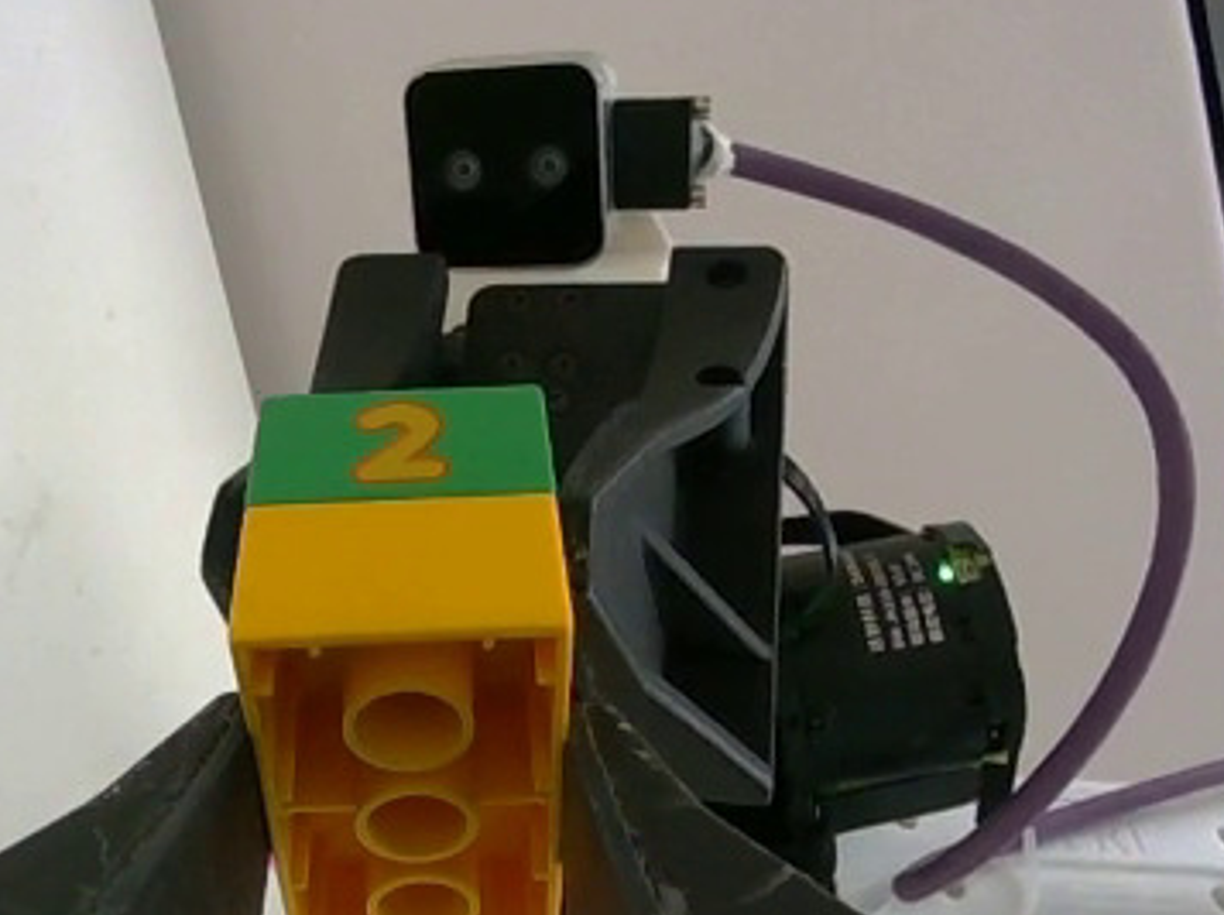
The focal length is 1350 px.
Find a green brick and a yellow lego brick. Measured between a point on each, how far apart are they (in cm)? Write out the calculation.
Green brick: at (447, 440), depth: about 14.3 cm
Yellow lego brick: at (399, 628), depth: about 12.4 cm
Offset in the image plane: about 2.0 cm
Depth offset = 14.3 - 12.4 = 1.9 cm
Total distance = sqrt(offset in the image plane^2 + depth offset^2) = sqrt(2.0^2 + 1.9^2) = 2.8 cm
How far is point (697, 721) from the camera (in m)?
0.19
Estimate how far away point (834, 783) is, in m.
0.31
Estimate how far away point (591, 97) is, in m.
0.27
